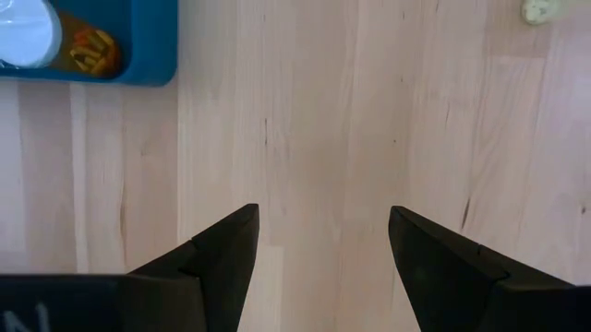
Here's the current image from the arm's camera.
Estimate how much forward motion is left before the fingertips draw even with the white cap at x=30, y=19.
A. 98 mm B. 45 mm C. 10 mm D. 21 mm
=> A.
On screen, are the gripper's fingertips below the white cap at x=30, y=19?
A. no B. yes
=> B.
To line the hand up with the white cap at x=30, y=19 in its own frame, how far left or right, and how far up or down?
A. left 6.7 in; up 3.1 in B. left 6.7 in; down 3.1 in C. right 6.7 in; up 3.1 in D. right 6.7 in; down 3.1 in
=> A.
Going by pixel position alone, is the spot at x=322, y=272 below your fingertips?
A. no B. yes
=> B.
